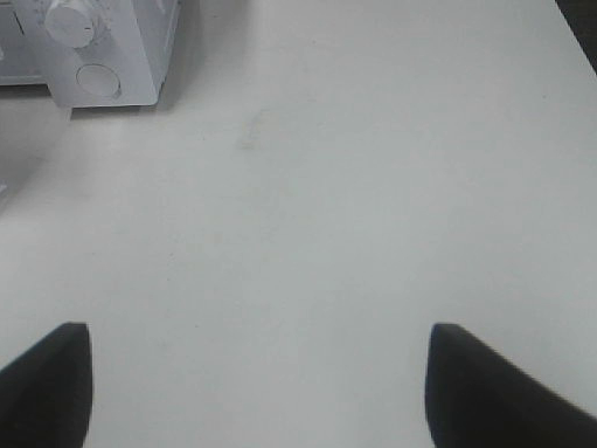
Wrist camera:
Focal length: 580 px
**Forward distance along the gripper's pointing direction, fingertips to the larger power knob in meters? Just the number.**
0.362

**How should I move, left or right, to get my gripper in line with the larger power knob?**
left

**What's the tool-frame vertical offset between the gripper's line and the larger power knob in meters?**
up 0.051

